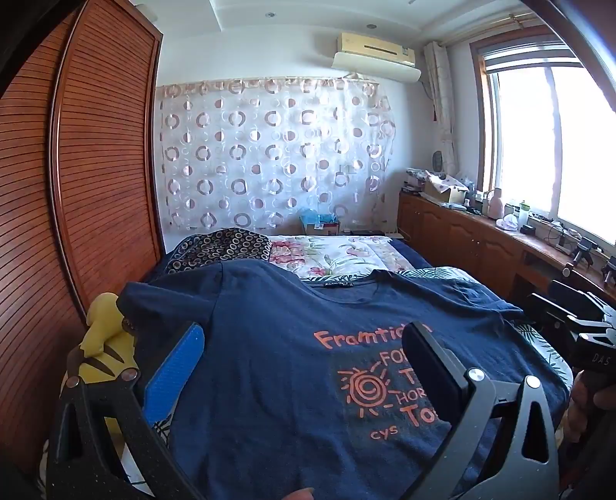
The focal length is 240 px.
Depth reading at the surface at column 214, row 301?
Looks like 0.3 metres.

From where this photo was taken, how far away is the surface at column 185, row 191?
Depth: 1.9 metres.

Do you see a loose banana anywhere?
No

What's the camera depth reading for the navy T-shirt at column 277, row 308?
That's 0.3 metres.

